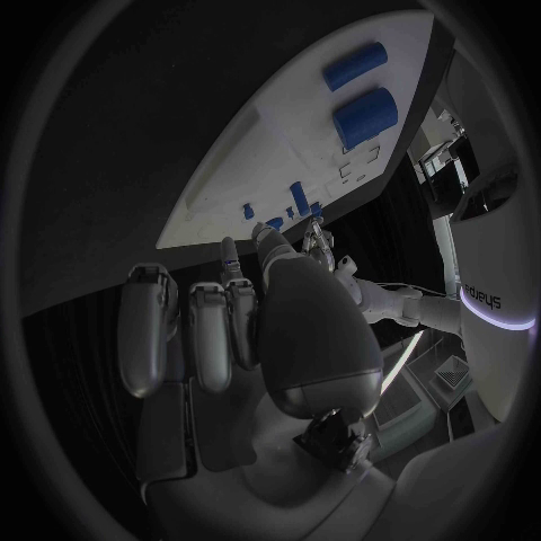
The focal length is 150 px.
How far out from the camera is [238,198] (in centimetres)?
17.4

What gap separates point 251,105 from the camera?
8.6 centimetres

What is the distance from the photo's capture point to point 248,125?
0.092 m

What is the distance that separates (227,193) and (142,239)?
0.143m

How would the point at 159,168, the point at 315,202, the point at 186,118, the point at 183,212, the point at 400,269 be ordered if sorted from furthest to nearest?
the point at 400,269, the point at 315,202, the point at 183,212, the point at 159,168, the point at 186,118

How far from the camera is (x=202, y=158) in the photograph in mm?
121

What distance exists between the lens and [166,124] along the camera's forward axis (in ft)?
0.245

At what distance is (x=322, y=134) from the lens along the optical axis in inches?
5.44

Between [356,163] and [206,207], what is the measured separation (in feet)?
0.710

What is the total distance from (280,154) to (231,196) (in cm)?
6.6

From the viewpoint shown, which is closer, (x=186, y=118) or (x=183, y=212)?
(x=186, y=118)

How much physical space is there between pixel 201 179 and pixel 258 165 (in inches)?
2.23

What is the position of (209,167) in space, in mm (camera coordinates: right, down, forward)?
(-52, -74, 119)

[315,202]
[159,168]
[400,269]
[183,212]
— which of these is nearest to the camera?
[159,168]

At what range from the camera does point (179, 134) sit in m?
0.088

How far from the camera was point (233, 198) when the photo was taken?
170mm

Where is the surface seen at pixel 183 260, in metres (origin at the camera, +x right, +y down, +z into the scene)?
(-0.203, -0.017, 0.335)

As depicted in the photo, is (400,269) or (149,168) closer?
(149,168)

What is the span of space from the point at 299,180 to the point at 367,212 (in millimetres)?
1468

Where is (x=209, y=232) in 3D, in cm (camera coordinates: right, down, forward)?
(-10.3, -5.3, 25.5)

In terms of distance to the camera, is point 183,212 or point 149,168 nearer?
point 149,168

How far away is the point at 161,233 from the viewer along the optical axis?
189 millimetres

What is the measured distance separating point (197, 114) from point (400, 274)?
5.725 ft
